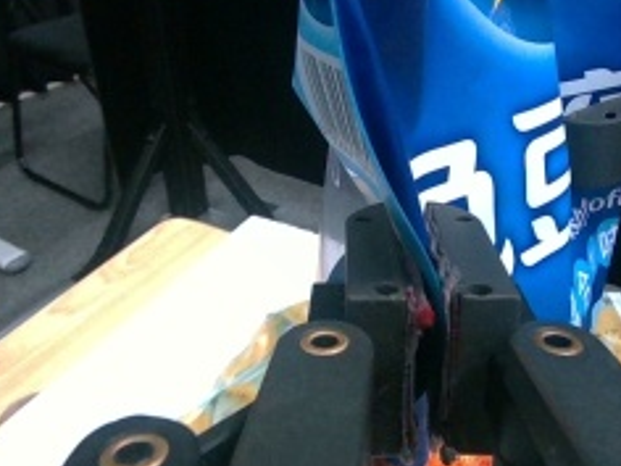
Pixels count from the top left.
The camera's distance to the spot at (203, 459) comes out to 2.4 inches.
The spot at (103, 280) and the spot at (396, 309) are 19.5 inches apart.
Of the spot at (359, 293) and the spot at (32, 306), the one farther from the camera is the spot at (32, 306).
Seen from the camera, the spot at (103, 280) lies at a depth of 21.0 inches.
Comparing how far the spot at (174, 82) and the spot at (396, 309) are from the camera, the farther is the spot at (174, 82).
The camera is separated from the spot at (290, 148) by 62.4 inches.
